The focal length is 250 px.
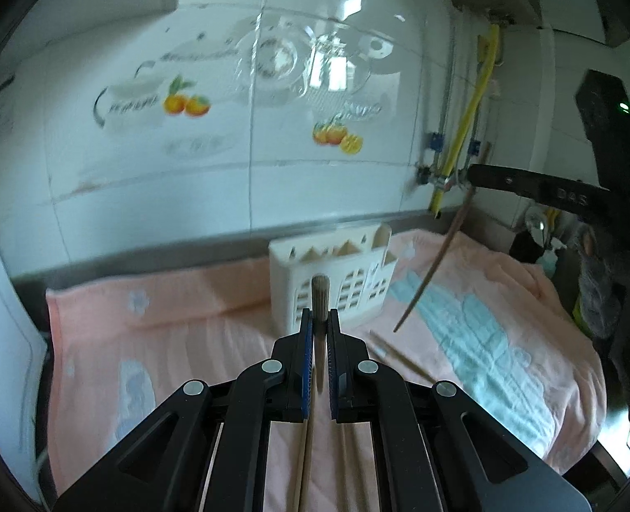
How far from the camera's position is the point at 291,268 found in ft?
0.919

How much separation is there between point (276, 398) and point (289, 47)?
0.402 meters

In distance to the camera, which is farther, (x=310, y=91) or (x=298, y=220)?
(x=298, y=220)

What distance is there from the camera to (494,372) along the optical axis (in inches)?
11.79

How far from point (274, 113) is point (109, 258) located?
335 millimetres

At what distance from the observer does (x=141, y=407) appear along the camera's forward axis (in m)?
0.222

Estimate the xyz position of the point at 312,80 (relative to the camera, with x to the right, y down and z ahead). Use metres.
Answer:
(-0.006, -0.265, 0.317)

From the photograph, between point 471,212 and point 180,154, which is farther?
point 471,212

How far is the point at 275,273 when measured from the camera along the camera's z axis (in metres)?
0.305

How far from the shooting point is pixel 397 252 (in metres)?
0.544

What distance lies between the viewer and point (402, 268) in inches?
21.70

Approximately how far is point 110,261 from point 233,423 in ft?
1.266

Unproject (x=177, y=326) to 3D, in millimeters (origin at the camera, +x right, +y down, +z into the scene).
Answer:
(-216, 111, 347)

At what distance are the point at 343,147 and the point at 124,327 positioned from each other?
18.68 inches

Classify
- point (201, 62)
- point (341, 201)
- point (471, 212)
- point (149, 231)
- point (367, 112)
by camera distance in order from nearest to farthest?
point (201, 62) < point (149, 231) < point (367, 112) < point (341, 201) < point (471, 212)

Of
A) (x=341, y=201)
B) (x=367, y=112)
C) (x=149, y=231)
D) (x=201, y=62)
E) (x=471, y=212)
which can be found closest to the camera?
(x=201, y=62)

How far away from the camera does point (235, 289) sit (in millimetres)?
383

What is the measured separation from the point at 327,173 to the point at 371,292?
0.210 metres

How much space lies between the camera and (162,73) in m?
0.219

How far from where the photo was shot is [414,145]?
0.467 metres

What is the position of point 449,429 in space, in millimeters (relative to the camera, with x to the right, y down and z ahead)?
(33, 43, 45)

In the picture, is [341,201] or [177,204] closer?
[177,204]

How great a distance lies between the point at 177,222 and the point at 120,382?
253 millimetres
